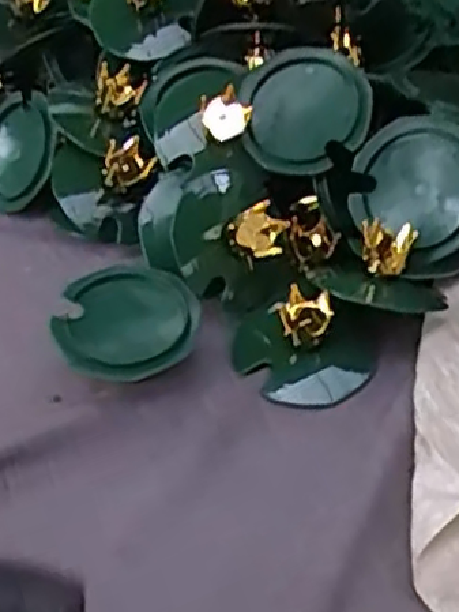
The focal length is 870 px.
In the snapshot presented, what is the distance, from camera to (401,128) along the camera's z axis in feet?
1.571

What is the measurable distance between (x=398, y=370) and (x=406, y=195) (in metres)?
0.094

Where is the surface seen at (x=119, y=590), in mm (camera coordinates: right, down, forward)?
(-49, 127, 385)

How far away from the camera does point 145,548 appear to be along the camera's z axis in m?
0.396

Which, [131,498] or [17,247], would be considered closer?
[131,498]

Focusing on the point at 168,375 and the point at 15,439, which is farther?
the point at 168,375

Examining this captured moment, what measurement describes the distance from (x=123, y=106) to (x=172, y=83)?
3.3 cm

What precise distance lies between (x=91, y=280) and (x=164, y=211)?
7.9 cm

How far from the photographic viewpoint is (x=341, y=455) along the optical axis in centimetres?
42.6

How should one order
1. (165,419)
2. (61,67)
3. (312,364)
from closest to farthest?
(165,419)
(312,364)
(61,67)

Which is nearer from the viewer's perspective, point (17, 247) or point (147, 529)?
point (147, 529)

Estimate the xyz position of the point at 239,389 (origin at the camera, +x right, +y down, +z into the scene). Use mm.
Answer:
(5, 43, 454)

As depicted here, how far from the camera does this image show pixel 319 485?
41.2 cm

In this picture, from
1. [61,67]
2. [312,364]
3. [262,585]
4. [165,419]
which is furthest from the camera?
[61,67]

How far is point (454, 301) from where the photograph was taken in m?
0.483

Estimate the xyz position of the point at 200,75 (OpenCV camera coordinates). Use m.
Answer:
(-0.018, -0.140, 0.532)

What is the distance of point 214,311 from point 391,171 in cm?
12.3

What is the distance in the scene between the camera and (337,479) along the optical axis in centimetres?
41.5

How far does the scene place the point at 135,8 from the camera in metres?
0.568

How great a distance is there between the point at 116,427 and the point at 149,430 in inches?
0.64

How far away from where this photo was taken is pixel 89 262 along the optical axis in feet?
1.676

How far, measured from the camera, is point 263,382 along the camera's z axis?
0.459m
